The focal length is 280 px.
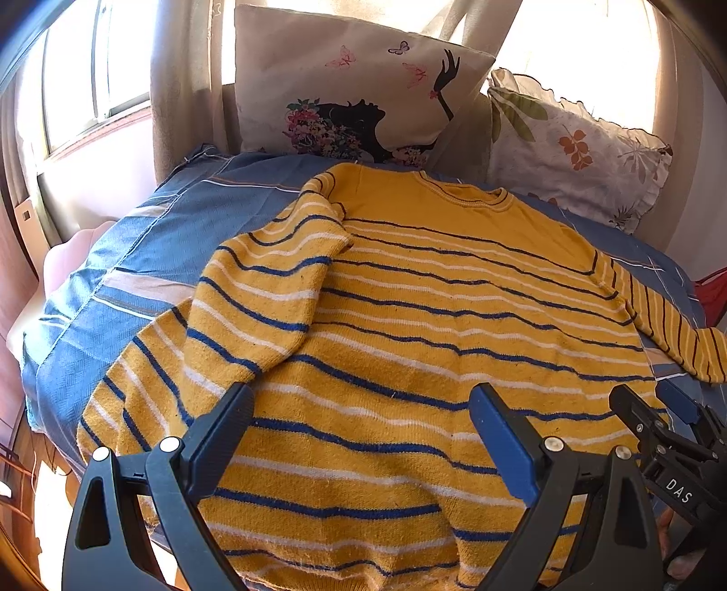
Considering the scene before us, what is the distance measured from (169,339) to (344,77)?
0.363 m

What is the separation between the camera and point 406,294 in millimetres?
211

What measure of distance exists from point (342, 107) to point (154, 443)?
1.382 feet

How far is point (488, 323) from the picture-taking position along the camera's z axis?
0.193m

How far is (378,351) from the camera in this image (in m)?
0.158

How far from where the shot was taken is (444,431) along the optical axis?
13.7cm

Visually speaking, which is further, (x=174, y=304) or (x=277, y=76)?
(x=277, y=76)

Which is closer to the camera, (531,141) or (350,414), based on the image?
(350,414)

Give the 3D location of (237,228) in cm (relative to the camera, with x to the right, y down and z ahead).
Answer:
(-13.4, -8.3, 27.3)

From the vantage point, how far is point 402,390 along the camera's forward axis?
0.152 metres

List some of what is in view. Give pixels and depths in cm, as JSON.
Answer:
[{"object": "yellow sweater", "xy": [436, 318], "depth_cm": 19.7}]

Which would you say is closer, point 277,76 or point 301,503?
point 301,503

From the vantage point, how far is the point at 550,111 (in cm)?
29.6

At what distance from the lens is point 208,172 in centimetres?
38.2

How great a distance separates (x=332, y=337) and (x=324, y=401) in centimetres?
3.8

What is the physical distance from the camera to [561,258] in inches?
11.07

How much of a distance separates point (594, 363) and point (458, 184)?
0.979ft

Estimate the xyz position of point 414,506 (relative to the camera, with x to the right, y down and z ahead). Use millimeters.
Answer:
(25, 96, 107)
